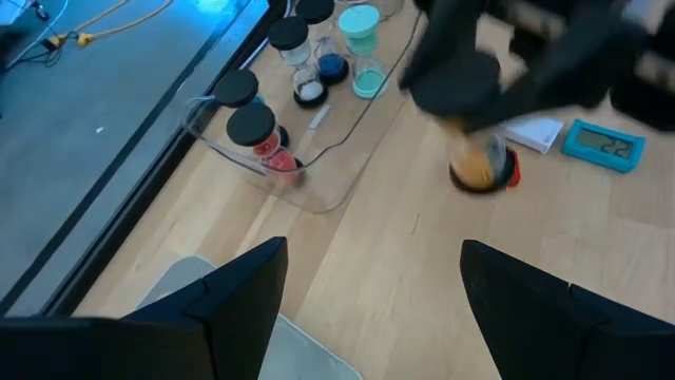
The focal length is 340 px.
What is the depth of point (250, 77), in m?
0.345
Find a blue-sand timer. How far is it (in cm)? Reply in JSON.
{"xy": [360, 19], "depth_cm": 35.8}
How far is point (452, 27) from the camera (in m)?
0.197
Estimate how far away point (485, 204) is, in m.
0.342
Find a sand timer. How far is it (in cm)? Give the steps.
Pixel: (289, 31)
Edges: (283, 19), (312, 106)
Size in the image = √((312 - 283)² + (106 - 19)²) = 92 px
Physical size ≈ 10.9 cm
Distance = focal length × physical size / size in the image = 340 × 10.9 / 92 = 40.3 cm
